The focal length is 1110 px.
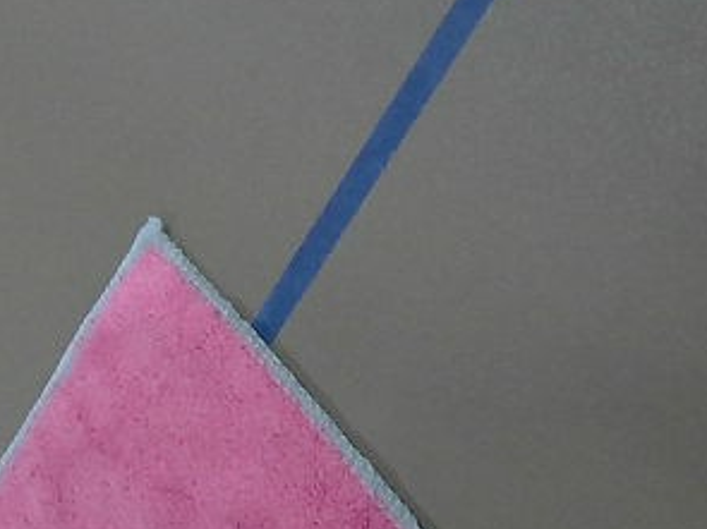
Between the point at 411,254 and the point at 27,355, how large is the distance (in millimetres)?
162

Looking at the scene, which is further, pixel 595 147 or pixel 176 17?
pixel 176 17

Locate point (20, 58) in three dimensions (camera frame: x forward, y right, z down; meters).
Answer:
(0.415, -0.119, -0.073)

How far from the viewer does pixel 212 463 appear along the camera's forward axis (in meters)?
0.333

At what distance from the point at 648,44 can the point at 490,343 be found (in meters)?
0.083

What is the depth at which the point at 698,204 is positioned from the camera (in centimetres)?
25.7

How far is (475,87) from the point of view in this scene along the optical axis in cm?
29.8

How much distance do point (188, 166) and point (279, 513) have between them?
115mm

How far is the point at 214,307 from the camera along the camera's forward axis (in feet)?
1.117

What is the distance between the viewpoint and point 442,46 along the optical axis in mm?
307

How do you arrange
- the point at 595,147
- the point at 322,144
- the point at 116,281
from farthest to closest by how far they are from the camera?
the point at 116,281 > the point at 322,144 > the point at 595,147

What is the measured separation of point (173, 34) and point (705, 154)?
185 millimetres

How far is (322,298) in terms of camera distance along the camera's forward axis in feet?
1.048

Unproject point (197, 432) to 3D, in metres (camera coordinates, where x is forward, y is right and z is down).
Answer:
(0.338, -0.048, 0.051)

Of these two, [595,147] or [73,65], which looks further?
[73,65]

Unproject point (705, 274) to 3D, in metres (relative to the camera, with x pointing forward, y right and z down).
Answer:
(0.254, 0.082, 0.002)

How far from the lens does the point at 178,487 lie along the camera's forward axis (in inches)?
13.36

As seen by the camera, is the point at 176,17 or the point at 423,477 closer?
the point at 423,477

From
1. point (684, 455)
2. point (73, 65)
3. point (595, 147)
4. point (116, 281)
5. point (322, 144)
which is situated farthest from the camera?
point (73, 65)

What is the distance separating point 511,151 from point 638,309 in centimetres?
5.5

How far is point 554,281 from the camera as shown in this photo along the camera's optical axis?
0.276 meters

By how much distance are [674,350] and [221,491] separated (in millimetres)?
145

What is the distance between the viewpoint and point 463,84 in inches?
11.85
